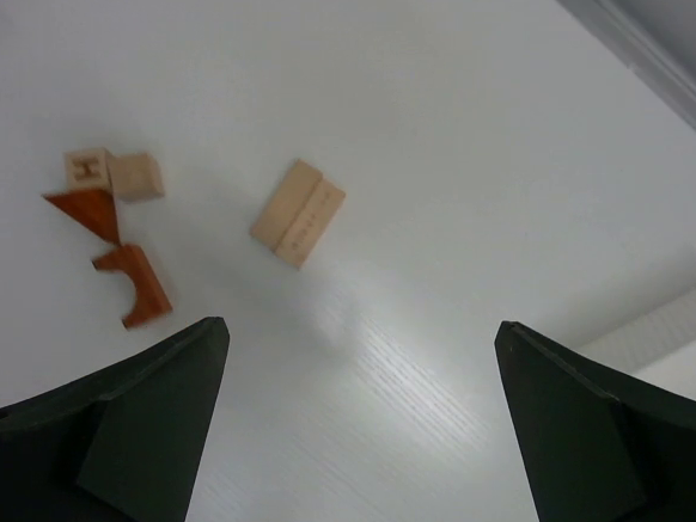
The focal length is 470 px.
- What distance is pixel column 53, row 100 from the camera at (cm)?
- 38.9 centimeters.
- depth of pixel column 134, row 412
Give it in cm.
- 9.3 centimeters.
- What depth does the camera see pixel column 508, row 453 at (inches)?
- 15.6 inches.
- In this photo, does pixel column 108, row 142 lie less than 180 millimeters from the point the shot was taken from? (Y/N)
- N.
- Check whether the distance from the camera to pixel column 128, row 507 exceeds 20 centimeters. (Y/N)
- N.
